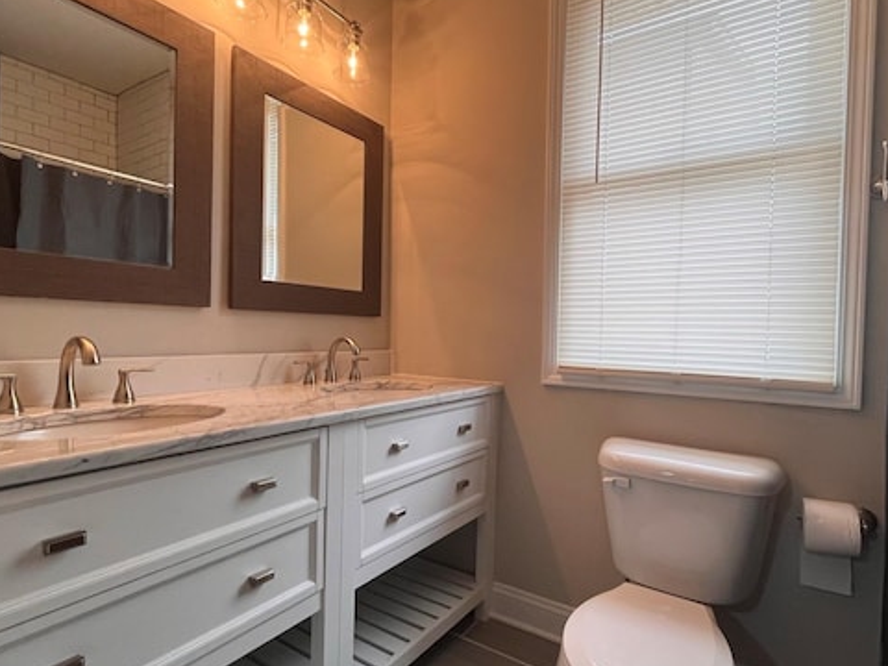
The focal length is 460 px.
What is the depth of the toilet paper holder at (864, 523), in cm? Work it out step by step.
Edges: (803, 509), (878, 527)
Real size ≈ 20.0 cm
Size in pixels = √((878 − 803)² + (527 − 509)²) = 77 px
Distance from the camera = focal length × real size ÷ size in pixels = 460 × 20.0 ÷ 77 = 119.5 cm
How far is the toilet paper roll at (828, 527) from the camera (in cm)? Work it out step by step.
Edges: (802, 527), (862, 527)
Real size ≈ 15.2 cm
Size in pixels = 862 − 802 = 60 px
Distance from the camera = focal length × real size ÷ size in pixels = 460 × 15.2 ÷ 60 = 116.5 cm
